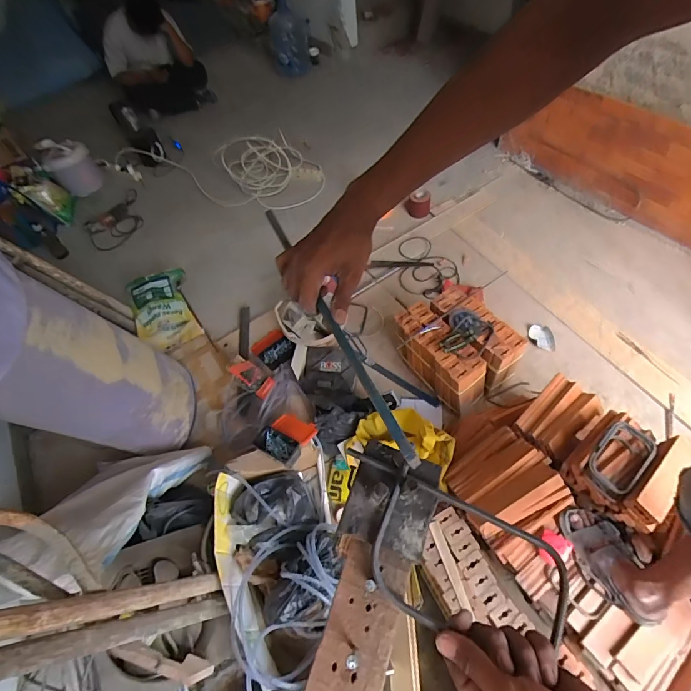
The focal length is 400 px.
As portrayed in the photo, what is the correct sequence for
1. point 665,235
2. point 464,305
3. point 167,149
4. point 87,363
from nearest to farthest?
1. point 87,363
2. point 464,305
3. point 665,235
4. point 167,149

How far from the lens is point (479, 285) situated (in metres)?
1.696

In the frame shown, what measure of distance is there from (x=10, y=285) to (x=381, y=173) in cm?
99.7

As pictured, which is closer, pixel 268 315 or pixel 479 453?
pixel 479 453

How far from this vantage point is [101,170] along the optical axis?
2.225m

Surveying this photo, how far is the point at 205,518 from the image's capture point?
122.0 centimetres

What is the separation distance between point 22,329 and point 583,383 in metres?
1.725

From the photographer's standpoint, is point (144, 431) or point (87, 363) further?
point (144, 431)

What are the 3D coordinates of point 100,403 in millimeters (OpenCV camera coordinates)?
(-699, 165, 1137)

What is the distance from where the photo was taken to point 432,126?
39.1 centimetres

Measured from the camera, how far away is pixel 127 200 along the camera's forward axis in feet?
7.249

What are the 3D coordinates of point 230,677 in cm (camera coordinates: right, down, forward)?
(-31.0, 89.4, 107.1)

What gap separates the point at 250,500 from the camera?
1.168m

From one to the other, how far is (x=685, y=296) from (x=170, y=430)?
203.4cm

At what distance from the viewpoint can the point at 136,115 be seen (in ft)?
7.689

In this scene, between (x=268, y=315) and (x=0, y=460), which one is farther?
(x=268, y=315)

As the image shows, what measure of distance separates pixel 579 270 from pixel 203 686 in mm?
1981

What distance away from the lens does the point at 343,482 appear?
4.196ft

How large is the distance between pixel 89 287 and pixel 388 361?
119.0 cm

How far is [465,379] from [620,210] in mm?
1305

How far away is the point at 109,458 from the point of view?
1457mm

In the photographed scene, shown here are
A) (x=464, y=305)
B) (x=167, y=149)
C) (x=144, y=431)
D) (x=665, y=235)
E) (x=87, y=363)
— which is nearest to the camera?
(x=87, y=363)

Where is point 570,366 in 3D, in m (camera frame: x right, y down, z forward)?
(0.831, 0.077, 1.472)
